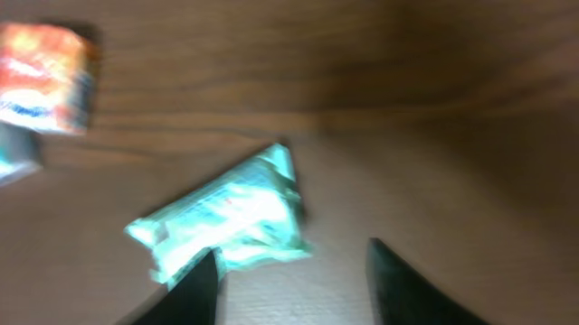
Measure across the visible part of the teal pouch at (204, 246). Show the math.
True size ≈ 13.1 cm
Edges: (152, 276), (299, 195)
Apparent size = √((299 − 152)² + (276 − 195)²) = 168 px
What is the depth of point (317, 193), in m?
0.218
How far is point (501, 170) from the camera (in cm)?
20.7
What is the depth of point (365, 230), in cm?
21.4
